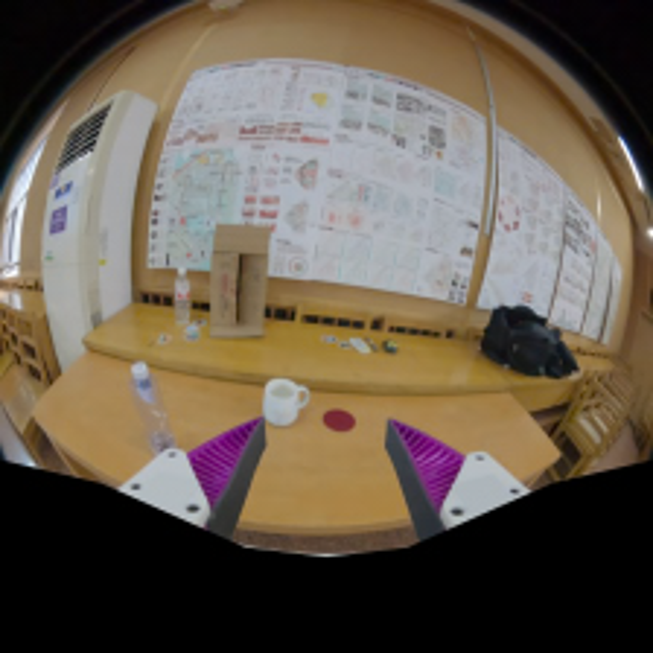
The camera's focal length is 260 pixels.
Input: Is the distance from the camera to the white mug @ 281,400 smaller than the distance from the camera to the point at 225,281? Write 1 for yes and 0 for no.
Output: 1
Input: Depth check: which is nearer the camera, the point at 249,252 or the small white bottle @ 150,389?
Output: It looks like the small white bottle @ 150,389 is nearer.
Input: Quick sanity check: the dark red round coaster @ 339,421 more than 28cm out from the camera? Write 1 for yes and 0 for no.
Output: 1
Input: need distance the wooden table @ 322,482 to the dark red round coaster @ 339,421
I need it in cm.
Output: About 21.2cm.
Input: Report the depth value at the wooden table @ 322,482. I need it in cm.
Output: I'd say 46.2cm.
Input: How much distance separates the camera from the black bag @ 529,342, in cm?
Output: That's 88.6cm.
